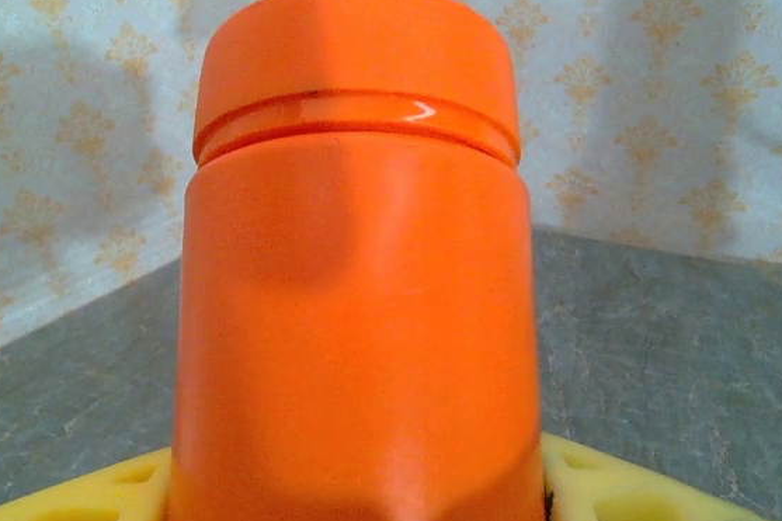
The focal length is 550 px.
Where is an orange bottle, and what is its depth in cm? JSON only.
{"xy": [357, 444], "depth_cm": 5.9}
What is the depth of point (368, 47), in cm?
6.5
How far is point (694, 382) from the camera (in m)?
0.380
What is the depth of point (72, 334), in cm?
49.8
